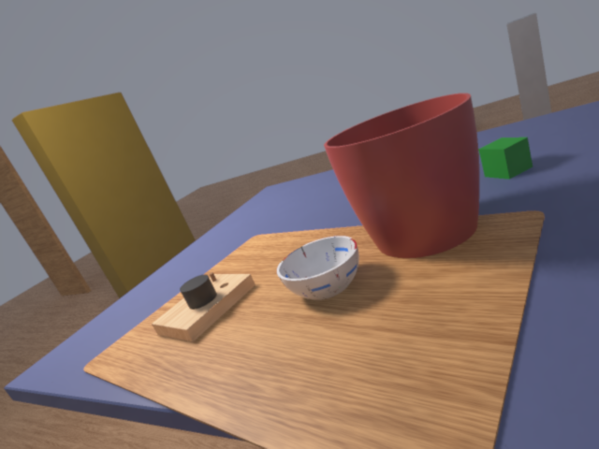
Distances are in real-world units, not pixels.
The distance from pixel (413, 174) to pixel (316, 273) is 7.1 inches.
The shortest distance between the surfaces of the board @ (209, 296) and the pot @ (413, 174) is 6.7 inches.
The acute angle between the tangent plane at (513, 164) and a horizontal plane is 90 degrees.
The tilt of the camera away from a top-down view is 72 degrees.
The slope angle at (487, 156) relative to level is 90 degrees.
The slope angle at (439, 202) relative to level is 80 degrees.
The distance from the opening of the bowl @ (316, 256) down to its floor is 1.5 inches.
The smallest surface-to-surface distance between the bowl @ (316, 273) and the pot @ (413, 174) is 0.9 inches.
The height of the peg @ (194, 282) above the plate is 1.1 inches.
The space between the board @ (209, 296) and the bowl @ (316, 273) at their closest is 3.0 inches.
